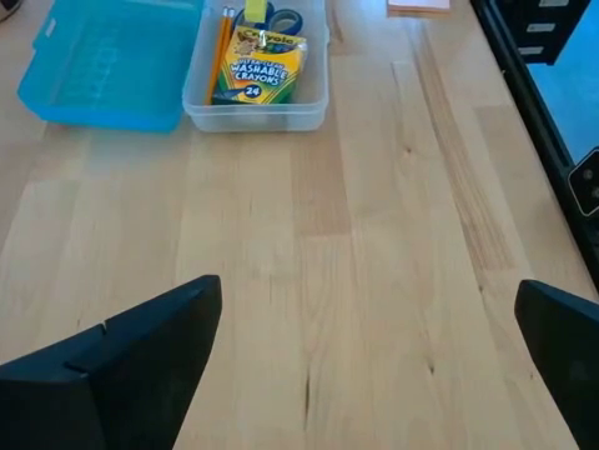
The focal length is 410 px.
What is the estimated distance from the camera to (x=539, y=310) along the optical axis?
0.300 feet

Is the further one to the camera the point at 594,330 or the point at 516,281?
the point at 516,281

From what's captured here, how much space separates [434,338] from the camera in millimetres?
285

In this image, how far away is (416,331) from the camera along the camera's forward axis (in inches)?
11.35

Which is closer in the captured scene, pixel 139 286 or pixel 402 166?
pixel 139 286

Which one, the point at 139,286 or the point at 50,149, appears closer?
the point at 139,286

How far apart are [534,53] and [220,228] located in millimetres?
648

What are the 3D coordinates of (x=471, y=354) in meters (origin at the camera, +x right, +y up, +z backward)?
(0.123, -0.092, -0.278)

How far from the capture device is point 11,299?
1.042ft

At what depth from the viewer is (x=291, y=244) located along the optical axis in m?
0.331

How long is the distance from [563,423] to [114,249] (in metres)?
0.352

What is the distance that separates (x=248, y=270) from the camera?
12.62 inches

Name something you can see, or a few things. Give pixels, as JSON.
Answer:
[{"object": "clear plastic box", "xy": [257, 115]}]

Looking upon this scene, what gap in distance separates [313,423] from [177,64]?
37.9 centimetres

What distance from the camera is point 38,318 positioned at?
1.014ft

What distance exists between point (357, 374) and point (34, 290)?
9.86 inches

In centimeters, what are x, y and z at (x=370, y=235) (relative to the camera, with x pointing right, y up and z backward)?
(5.9, -0.9, -33.1)

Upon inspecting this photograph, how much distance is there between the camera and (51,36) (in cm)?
40.4
